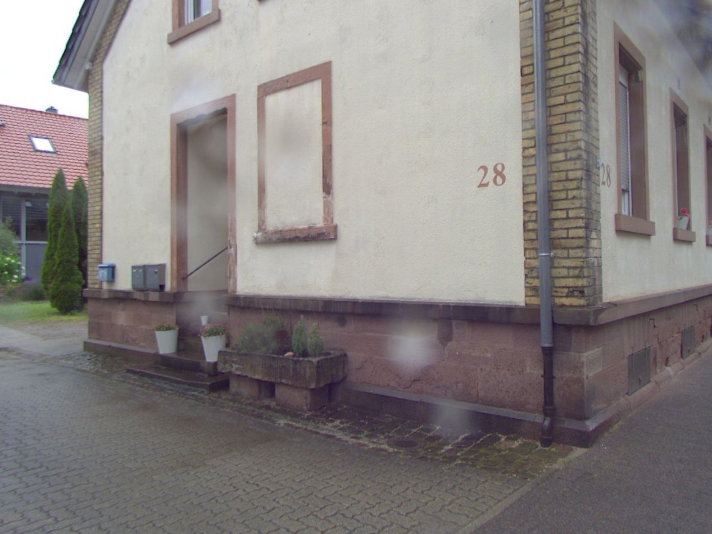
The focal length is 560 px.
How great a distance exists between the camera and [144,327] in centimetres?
930

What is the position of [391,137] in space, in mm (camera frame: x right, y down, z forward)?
(392, -1355, 6041)

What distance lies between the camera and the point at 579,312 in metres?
4.67

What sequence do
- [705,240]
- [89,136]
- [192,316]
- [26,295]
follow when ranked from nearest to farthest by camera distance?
[192,316] → [705,240] → [89,136] → [26,295]

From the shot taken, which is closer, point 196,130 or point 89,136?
point 196,130

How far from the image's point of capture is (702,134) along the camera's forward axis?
30.8 feet

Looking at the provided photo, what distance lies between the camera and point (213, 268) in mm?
9251

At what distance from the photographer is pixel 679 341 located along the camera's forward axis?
296 inches

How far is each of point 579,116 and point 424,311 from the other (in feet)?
7.34

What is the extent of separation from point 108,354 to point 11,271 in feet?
51.2

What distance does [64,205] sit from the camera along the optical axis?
56.1ft

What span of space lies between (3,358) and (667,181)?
1104 cm

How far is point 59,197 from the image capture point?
17.3m

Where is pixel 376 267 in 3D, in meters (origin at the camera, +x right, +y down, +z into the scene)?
(0.23, 0.01, 6.18)

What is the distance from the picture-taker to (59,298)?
16807mm

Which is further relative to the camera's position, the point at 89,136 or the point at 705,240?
the point at 89,136

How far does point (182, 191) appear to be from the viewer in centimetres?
875

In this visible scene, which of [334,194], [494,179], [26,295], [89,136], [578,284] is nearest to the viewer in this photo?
[578,284]

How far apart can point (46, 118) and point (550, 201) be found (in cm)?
3340

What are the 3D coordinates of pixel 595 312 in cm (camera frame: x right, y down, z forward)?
(198, 36, 467)

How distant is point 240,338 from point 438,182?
293 centimetres

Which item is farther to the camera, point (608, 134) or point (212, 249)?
point (212, 249)

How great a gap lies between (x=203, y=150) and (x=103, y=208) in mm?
2562
